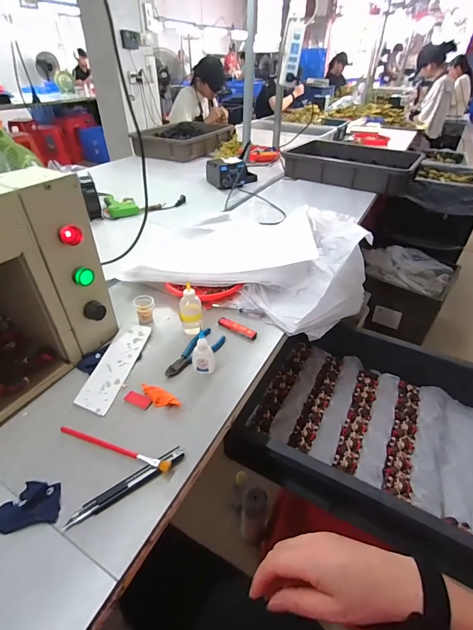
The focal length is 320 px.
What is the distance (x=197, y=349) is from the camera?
0.50 metres

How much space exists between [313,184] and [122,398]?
1191 millimetres

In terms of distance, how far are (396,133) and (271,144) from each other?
4.195 feet

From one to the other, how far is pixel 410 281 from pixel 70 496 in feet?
5.42

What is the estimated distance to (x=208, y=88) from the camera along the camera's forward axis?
2.03 meters

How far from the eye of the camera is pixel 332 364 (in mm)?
833

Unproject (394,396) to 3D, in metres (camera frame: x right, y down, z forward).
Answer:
(0.372, 0.192, 0.763)

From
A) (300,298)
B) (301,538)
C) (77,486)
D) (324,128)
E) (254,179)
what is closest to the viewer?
(301,538)

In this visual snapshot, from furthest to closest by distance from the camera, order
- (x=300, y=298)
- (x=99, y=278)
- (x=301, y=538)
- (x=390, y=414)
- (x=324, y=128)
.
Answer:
(x=324, y=128) → (x=390, y=414) → (x=300, y=298) → (x=99, y=278) → (x=301, y=538)

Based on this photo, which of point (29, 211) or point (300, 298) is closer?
point (29, 211)

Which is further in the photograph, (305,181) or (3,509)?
(305,181)

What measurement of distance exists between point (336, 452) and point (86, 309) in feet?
1.77

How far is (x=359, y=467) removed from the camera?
24.71 inches

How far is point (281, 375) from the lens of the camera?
0.80 m

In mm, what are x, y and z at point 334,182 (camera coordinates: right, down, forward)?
(395, -533, 1306)

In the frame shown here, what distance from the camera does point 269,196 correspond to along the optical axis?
4.643 ft

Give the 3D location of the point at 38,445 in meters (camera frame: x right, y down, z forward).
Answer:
(-0.255, 0.168, 0.417)

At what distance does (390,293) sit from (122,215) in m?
1.27

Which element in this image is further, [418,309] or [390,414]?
[418,309]

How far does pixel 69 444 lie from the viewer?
0.42 meters

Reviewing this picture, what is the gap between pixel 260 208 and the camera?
3.510 feet

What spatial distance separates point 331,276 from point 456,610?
526 millimetres

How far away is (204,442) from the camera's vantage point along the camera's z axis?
1.406 feet
